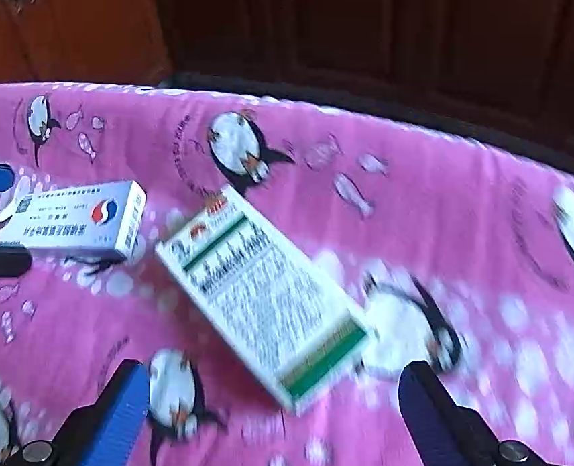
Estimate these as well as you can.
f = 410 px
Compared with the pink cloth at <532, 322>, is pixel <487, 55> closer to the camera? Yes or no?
No
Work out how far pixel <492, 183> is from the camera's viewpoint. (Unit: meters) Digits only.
0.188
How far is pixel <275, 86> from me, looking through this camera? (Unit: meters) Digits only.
1.202
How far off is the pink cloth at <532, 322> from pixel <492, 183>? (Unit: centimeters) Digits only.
7.0
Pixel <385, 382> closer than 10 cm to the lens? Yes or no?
No
